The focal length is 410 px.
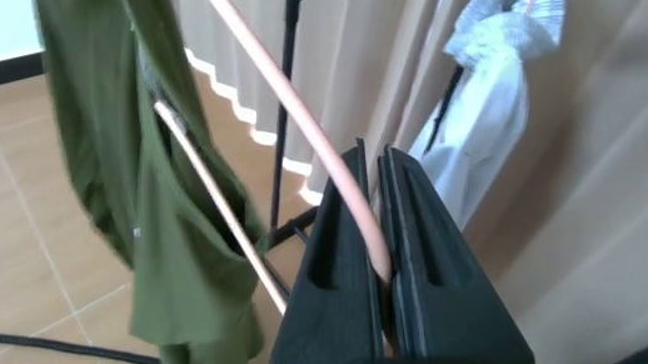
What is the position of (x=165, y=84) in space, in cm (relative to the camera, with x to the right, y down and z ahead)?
(-8.5, -5.3, 22.3)

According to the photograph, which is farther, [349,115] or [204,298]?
[349,115]

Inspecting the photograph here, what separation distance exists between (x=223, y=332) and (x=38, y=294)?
3.343 ft

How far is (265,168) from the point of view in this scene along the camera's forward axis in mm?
1434

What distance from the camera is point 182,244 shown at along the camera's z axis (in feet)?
1.013

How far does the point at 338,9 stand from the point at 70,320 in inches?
40.76

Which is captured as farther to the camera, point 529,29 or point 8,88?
point 8,88

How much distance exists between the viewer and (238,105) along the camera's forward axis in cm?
152.1

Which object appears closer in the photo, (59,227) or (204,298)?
(204,298)

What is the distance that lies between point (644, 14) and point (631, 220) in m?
0.317

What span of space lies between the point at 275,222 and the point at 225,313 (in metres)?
0.890

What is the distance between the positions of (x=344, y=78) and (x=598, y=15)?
552 millimetres

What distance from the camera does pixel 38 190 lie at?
133.6 centimetres

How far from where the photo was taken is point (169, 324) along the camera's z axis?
0.387 metres

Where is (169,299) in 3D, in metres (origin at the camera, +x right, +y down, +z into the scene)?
(-0.135, 0.103, 0.364)

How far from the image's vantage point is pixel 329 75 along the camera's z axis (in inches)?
42.57

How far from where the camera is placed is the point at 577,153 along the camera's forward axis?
0.655m

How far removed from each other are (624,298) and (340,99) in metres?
0.735

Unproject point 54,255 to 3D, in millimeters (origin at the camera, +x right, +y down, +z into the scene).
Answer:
(-770, 211, 1199)

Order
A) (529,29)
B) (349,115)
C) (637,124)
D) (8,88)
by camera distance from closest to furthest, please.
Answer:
(529,29)
(637,124)
(349,115)
(8,88)

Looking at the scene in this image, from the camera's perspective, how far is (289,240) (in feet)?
4.208

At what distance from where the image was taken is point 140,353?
1.041 metres

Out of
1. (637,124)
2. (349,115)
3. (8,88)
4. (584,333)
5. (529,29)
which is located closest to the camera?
(529,29)
